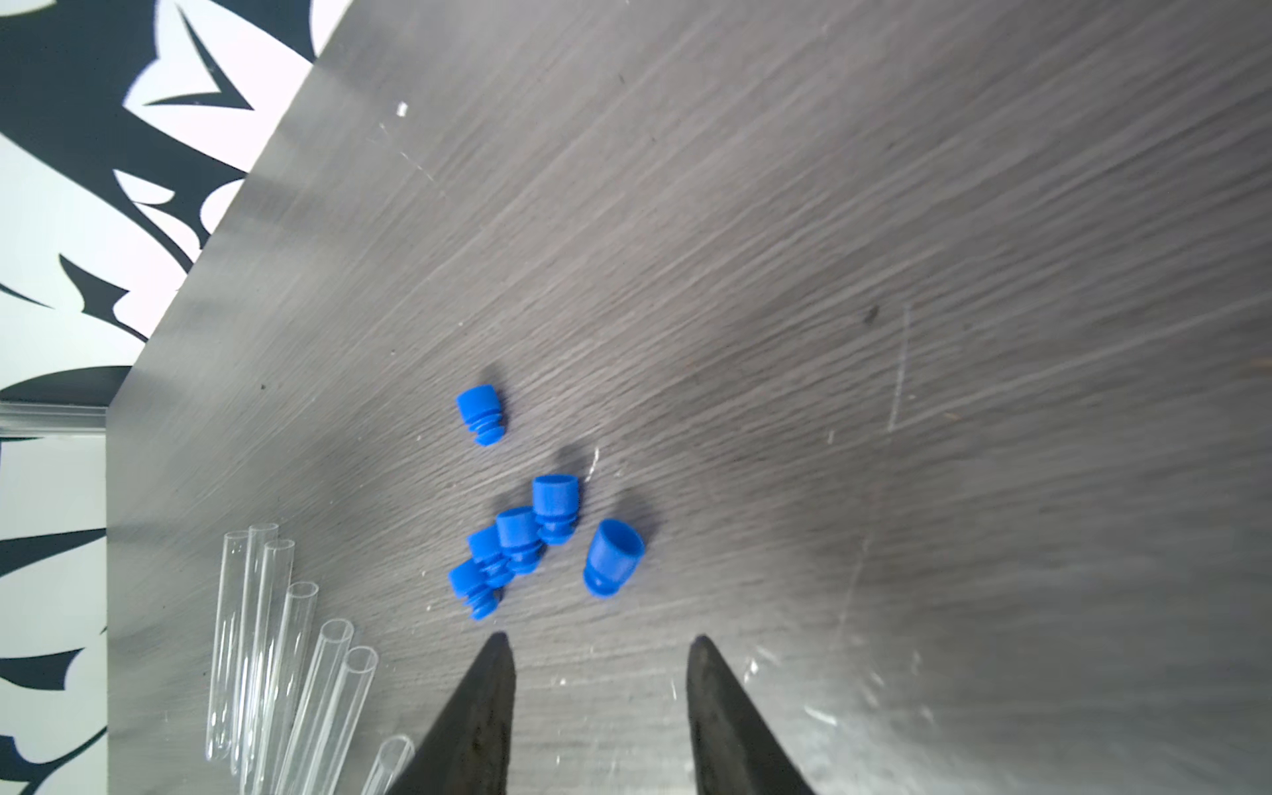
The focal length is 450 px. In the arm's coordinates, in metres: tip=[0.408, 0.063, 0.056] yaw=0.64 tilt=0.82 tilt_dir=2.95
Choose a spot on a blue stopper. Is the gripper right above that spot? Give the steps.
Blue stopper: at (616, 553)
Spot straight below the gripper: (706, 600)
Error right in the picture: about -0.022 m
Error up in the picture: about 0.012 m
Picture right, in the arm's axes = (cos(yaw), sin(yaw)) = (cos(0.64), sin(0.64)) = (0.802, 0.597)
Picture up, in the arm's axes = (-sin(yaw), cos(yaw)) = (-0.597, 0.802)
Move = error right * picture right + error up * picture up = -0.022 * (0.802, 0.597) + 0.012 * (-0.597, 0.802) = (-0.025, -0.004) m
New position = tip + move = (0.408, 0.063) + (-0.025, -0.004) = (0.383, 0.059) m
Distance to move = sqrt((-0.025)^2 + (-0.004)^2) = 0.025 m
Lined up (within 0.02 m)? 0.025 >= 0.02, so no
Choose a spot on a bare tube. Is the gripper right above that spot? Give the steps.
Bare tube: at (333, 644)
Spot straight below the gripper: (706, 600)
Error right in the picture: about -0.217 m
Error up in the picture: about -0.059 m
Picture right, in the arm's axes = (cos(yaw), sin(yaw)) = (cos(0.64), sin(0.64)) = (0.802, 0.597)
Picture up, in the arm's axes = (-sin(yaw), cos(yaw)) = (-0.597, 0.802)
Move = error right * picture right + error up * picture up = -0.217 * (0.802, 0.597) + (-0.059) * (-0.597, 0.802) = (-0.139, -0.177) m
New position = tip + move = (0.408, 0.063) + (-0.139, -0.177) = (0.269, -0.114) m
Distance to move = sqrt((-0.139)^2 + (-0.177)^2) = 0.225 m
Lined up (within 0.02 m)? 0.225 >= 0.02, so no
